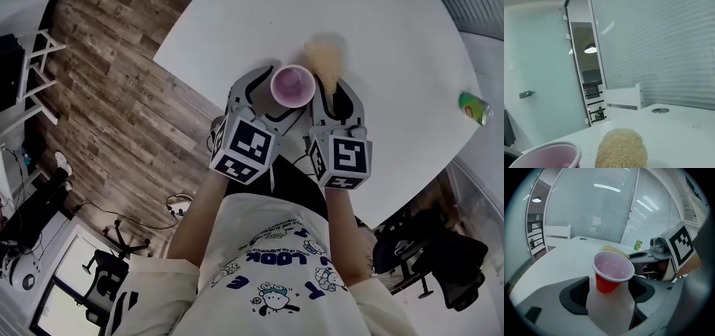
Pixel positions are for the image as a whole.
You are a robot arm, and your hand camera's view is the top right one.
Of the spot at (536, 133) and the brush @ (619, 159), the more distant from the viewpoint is the spot at (536, 133).
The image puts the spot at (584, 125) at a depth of 69.7 in.
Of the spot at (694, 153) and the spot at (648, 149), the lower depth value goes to the spot at (694, 153).
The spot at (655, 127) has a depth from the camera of 10.6 in.
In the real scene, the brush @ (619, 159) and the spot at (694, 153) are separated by 5.9 in, point to point.
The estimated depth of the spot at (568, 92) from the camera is 67.7 in.
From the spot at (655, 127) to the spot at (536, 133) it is 68.3 in.
